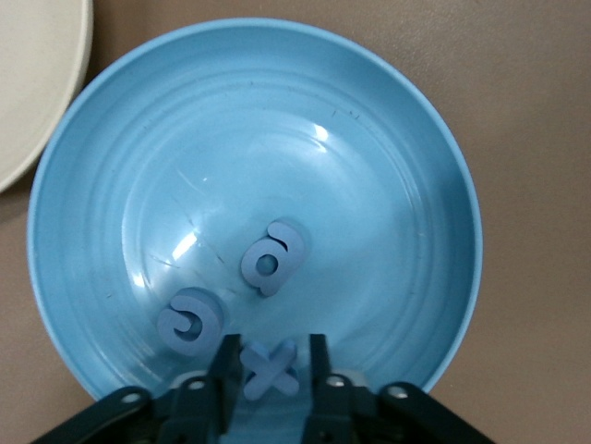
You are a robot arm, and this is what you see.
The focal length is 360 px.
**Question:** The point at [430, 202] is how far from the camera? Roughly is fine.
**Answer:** 163 millimeters.

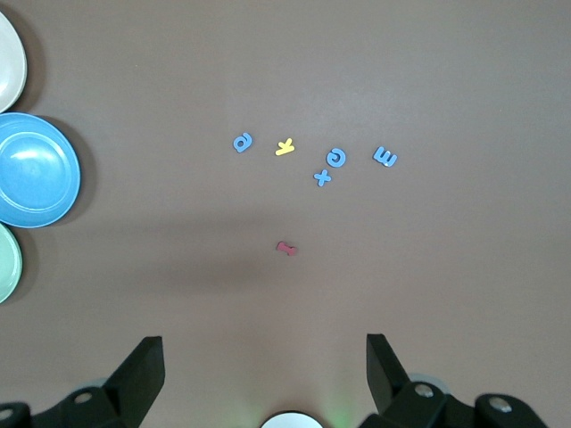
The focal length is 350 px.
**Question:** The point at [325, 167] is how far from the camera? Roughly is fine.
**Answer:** 610 millimeters.

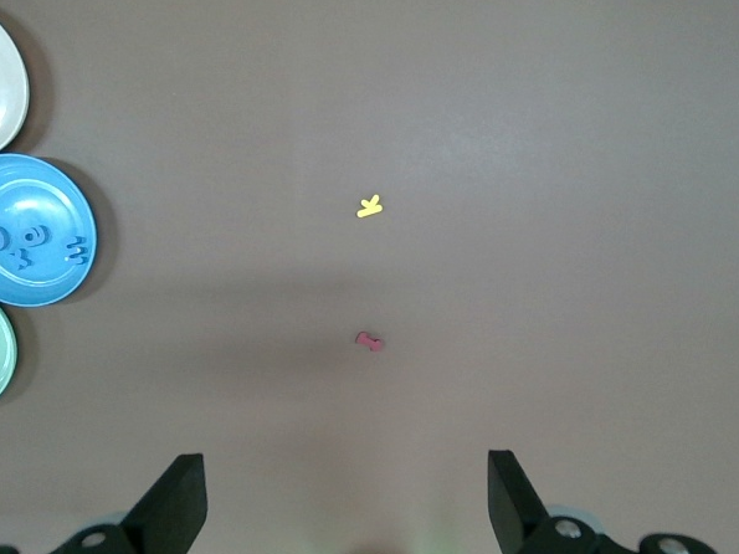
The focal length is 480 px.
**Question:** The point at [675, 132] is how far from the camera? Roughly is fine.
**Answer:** 600 millimeters.

